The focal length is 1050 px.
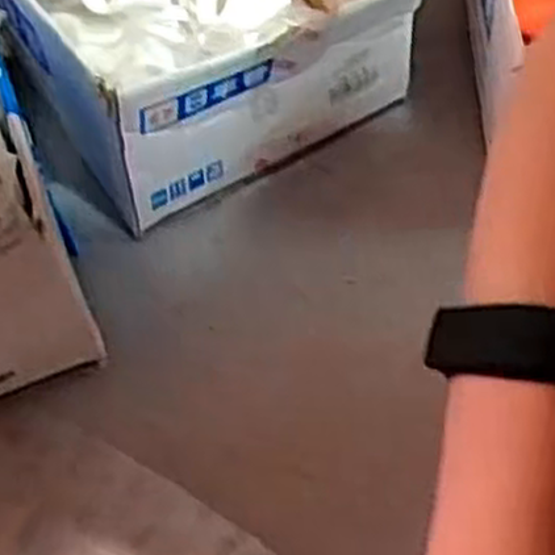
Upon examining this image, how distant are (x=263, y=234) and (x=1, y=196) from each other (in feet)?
0.731

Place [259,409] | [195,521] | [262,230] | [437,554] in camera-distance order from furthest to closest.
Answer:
1. [262,230]
2. [259,409]
3. [195,521]
4. [437,554]

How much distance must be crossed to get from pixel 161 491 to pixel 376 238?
195 mm

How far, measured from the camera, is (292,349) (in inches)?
22.47

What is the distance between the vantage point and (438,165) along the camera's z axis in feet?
2.187

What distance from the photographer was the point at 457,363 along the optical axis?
0.355 meters

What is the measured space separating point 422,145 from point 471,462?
1.164 ft

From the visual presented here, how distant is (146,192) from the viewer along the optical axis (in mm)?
579

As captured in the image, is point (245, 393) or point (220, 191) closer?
point (245, 393)

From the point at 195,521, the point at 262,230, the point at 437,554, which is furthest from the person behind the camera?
the point at 262,230

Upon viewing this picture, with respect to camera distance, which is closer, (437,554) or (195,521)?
(437,554)

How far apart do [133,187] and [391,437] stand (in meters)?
0.191

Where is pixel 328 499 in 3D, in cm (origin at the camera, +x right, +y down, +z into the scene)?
(2.5, 11.0, 52.2)

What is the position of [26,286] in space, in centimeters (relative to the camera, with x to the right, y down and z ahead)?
(-11.0, 0.4, 47.6)

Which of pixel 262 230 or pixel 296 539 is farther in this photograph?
pixel 262 230

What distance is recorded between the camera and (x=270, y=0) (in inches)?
24.17

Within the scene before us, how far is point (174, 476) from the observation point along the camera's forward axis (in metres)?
0.519

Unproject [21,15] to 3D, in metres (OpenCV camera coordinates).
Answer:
(-0.133, -0.138, 0.568)

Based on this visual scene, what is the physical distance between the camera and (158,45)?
598mm

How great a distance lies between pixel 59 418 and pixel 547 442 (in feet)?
0.920

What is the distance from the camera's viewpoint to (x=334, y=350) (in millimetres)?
568

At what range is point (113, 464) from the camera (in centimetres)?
51.0

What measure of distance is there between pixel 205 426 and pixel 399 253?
149 mm
